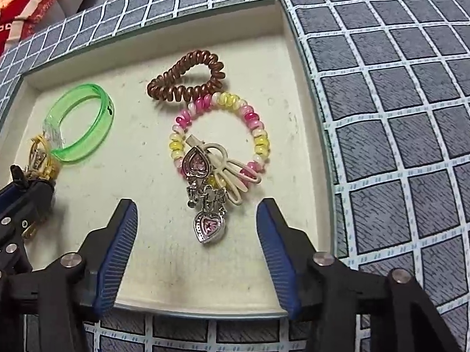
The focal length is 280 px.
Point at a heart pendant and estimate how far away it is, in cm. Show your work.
Location: (209, 226)
Opposite edges: (209, 213), (209, 243)
Size in pixels = 243 - 213 = 30 px
Actual size ≈ 1.7 cm
Distance from the camera = focal length * actual size / size in pixels = 280 * 1.7 / 30 = 15.9 cm
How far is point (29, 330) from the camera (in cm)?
15.5
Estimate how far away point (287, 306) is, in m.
0.07
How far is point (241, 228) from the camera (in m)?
0.15
